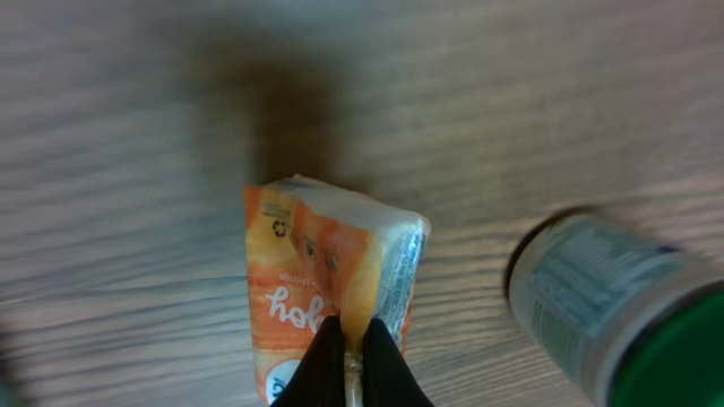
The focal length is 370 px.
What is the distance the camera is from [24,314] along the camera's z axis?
13.1 centimetres

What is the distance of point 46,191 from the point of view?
0.388ft

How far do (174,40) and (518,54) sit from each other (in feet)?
0.38

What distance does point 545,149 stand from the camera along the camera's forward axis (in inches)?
5.94

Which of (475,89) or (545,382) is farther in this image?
(545,382)

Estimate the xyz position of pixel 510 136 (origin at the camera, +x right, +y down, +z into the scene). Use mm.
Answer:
(60, -26, 145)

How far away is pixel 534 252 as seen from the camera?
161 millimetres

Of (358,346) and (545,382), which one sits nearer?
(358,346)

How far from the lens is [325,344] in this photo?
7.6 centimetres

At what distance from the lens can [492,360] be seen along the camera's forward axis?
0.625 feet

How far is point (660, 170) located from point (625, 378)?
0.333 ft

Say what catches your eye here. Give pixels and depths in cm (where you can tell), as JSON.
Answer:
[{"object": "orange packet", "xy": [328, 282]}, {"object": "green-lidded jar", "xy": [598, 305], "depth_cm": 13.0}]

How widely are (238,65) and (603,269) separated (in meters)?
0.15

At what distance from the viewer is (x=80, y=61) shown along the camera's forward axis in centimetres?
10.7

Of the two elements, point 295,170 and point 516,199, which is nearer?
point 295,170

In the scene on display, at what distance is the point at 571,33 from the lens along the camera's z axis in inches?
5.32

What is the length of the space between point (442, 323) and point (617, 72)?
0.13m

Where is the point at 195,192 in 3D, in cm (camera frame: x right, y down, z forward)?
(-5.7, -0.3, 12.8)
